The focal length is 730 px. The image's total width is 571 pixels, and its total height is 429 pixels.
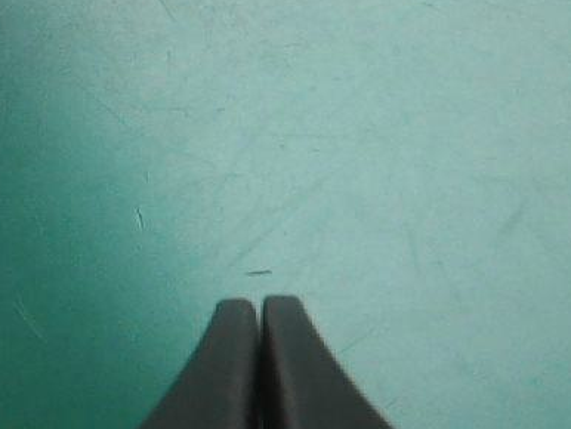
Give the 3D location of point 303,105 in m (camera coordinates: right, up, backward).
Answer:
(0.007, 0.043, -0.288)

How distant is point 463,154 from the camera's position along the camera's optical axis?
0.287 meters

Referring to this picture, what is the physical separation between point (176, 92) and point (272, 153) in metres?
0.046

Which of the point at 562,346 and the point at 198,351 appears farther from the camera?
the point at 562,346

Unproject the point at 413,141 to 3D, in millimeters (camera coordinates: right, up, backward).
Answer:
(50, 29, -287)

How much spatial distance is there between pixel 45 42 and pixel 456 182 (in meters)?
0.172

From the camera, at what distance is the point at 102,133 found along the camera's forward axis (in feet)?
0.920

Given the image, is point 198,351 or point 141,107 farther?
point 141,107

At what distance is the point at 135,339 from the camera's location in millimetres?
263

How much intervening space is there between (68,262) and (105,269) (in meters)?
0.014

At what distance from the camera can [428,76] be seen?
29.5cm

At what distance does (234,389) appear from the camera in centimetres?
8.9

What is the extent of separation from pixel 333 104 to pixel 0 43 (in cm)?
13.6

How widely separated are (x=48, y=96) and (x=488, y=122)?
17.4 cm

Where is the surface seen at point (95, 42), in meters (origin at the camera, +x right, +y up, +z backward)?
(-0.077, 0.070, -0.290)

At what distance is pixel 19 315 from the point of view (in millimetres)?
262

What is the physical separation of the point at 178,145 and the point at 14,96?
0.223 ft

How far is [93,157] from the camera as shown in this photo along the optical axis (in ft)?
0.912

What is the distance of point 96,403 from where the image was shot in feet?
0.842

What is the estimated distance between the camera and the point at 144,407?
0.846ft
